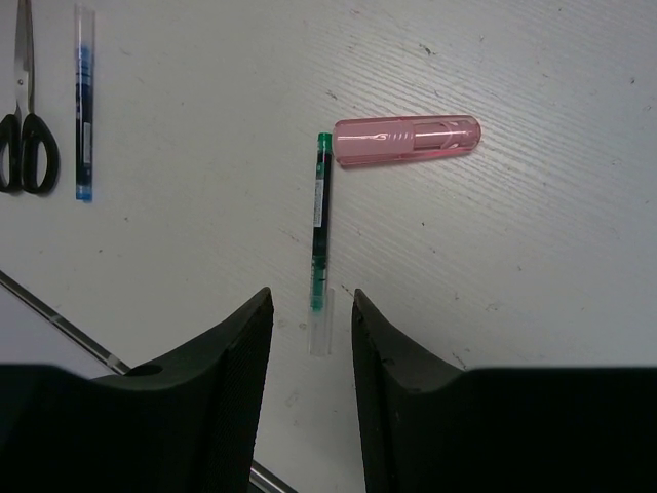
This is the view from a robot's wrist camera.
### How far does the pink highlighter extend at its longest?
Maybe 8.5 centimetres.

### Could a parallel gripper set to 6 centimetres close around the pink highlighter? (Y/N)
Y

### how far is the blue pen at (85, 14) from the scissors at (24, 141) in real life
~10.8 centimetres

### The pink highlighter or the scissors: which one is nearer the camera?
That would be the pink highlighter.

